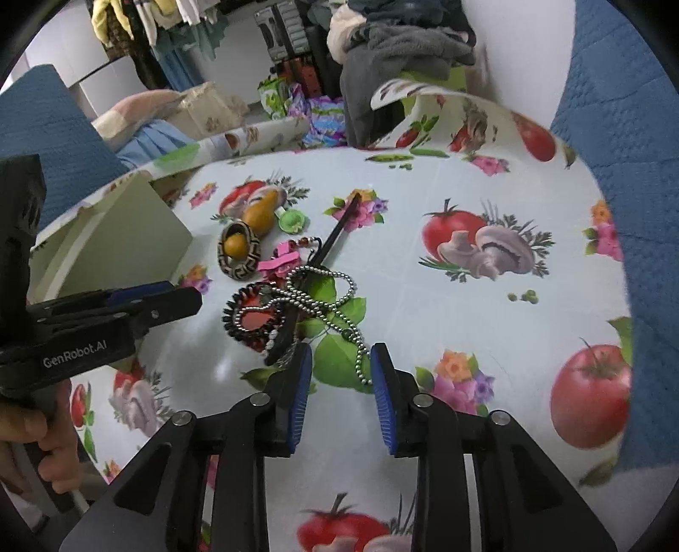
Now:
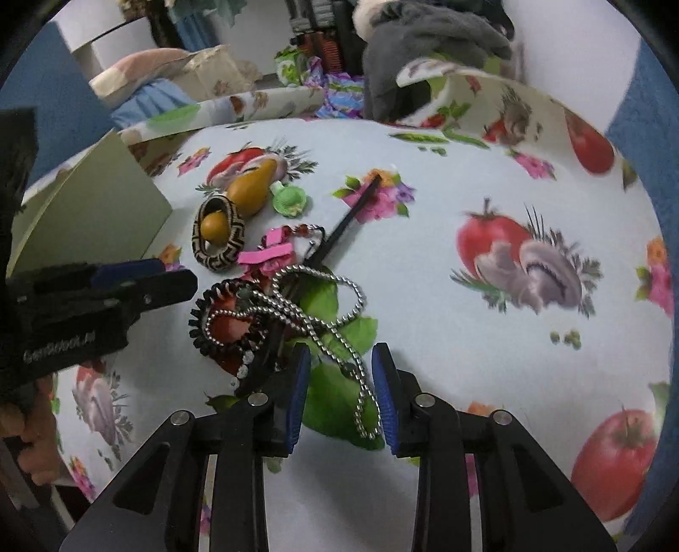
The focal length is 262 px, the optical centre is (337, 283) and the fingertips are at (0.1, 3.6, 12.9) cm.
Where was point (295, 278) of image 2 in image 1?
[302, 275]
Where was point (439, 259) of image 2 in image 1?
[409, 250]
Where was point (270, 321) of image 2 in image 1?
[287, 308]
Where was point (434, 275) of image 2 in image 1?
[407, 263]
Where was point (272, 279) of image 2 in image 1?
[286, 278]
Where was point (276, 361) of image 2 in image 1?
[293, 337]
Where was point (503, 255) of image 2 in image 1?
[462, 241]
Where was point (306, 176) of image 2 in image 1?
[302, 201]
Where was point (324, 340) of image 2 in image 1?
[328, 317]
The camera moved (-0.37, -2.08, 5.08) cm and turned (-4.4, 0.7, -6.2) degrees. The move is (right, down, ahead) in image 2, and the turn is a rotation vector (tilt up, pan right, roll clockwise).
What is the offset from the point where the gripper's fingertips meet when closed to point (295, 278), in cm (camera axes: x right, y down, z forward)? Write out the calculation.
In image 1: (302, 275)
Lens distortion: small
With the camera's turn undone = (302, 275) rotated by (4.4, -0.7, 6.2) degrees = (301, 251)
Disparity in y = 251 - 278 = -27 px
Pixels from centre = 251 - 283 = -32 px
Depth = (focal length * move down - pixels from centre * move ahead) / disparity = (262 * (-2.08) - (-32) * 5.08) / (-27) = (-544.96 - (-162.56)) / (-27) = -382.4 / (-27) = 14.2 cm
Right of the camera = (x - centre x) * depth / focal length = (295 - 337) * 14.2 / 262 = -2.3 cm
Down from the camera = (y - centre y) * depth / focal length = (278 - 283) * 14.2 / 262 = -0.3 cm
Offset = (right, down, depth) - fingertips = (-2.3, -0.3, 14.2) - (0.1, 3.6, 12.9) = (-2.4, -3.9, 1.3) cm
Between the fingers? no
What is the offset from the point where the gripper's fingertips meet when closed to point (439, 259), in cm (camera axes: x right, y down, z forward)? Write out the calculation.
In image 1: (409, 250)
Lens distortion: too large to triangulate
Depth: about 15.0 cm
Right of the camera: about 6.2 cm
Down from the camera: about -1.5 cm
Offset = (right, down, depth) - fingertips = (6.2, -1.5, 15.0) - (0.1, 3.6, 12.9) = (6.1, -5.1, 2.1) cm
Between the fingers? no
